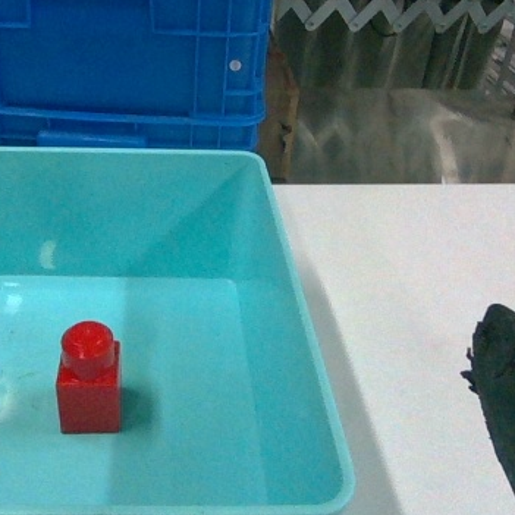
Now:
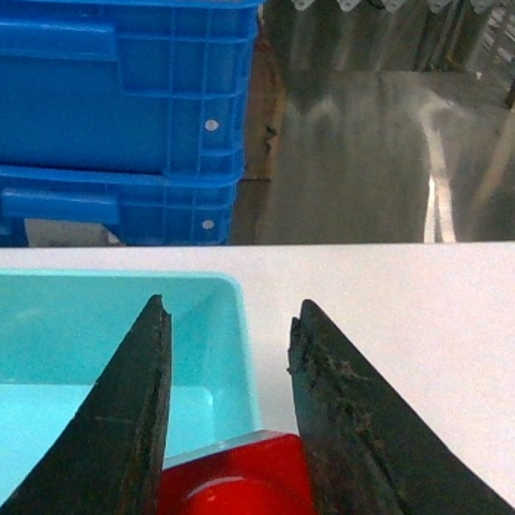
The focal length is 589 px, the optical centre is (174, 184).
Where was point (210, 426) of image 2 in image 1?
[241, 309]
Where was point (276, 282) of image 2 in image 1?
[299, 209]
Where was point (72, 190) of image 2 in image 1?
[103, 132]
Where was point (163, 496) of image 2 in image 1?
on the gripper
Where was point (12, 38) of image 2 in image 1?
out of view
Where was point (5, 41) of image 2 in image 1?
out of view
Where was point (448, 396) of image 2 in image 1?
[470, 298]
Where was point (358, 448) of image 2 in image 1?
on the gripper
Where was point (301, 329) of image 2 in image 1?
on the gripper
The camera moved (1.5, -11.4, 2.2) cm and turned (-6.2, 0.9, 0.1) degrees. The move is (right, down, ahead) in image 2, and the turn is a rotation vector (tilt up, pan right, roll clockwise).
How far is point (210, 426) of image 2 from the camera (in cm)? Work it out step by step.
In image 1: (241, 309)
Lens distortion: small
With the camera's turn undone = (241, 309) rotated by (6.2, -0.9, -0.1) degrees = (231, 243)
Shift in y = 243 - 426 = -183 px
Pixels from centre = 243 - 184 = 59 px
Depth = (focal length × move down - pixels from centre × move ahead) / shift = (589 × (-11.4) - 59 × 2.2) / (-183) = (-6714.6 - 129.8) / (-183) = -6844.4 / (-183) = 37.4 cm
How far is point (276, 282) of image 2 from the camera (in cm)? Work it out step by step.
In image 1: (299, 209)
Lens distortion: small
With the camera's turn undone = (299, 209) rotated by (6.2, -0.9, -0.1) degrees = (289, 145)
Shift in y = 145 - 282 = -137 px
Pixels from centre = 145 - 184 = -39 px
Depth = (focal length × move down - pixels from centre × move ahead) / shift = (589 × (-11.4) - (-39) × 2.2) / (-137) = (-6714.6 - (-85.8)) / (-137) = -6628.8 / (-137) = 48.4 cm
